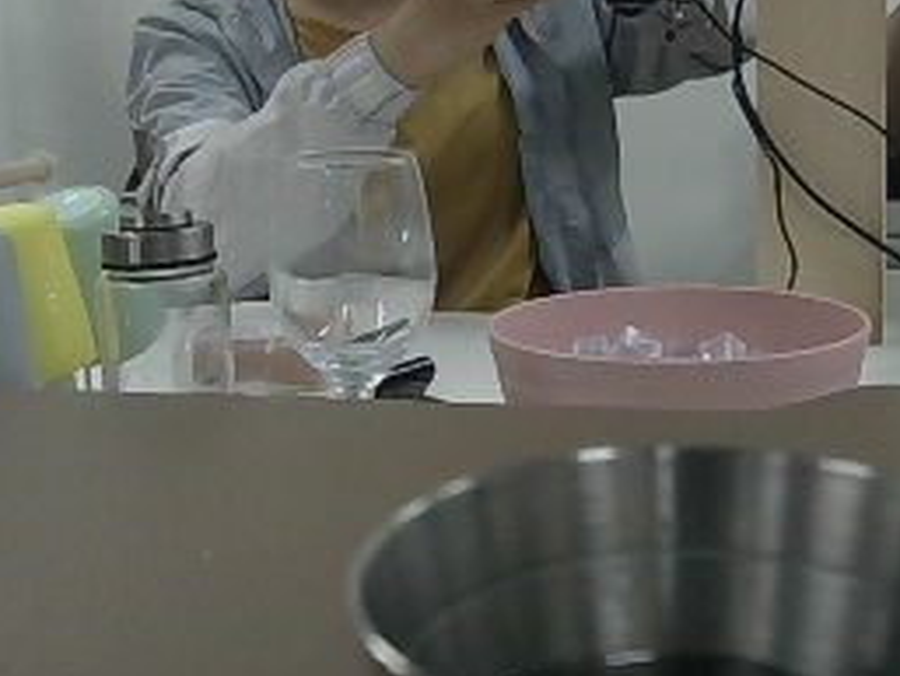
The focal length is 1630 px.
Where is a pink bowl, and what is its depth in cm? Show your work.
Pixel: (537, 366)
Opposite edges: (492, 346), (866, 346)
Apparent size = 866 - 492 = 374 px
Real size ≈ 18.1 cm
Distance from the camera = focal length × real size / apparent size = 1630 × 18.1 / 374 = 78.9 cm
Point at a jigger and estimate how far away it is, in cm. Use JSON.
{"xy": [670, 611], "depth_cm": 25.2}
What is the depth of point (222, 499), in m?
0.539
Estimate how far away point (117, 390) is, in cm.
73.5
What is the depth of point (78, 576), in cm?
47.1
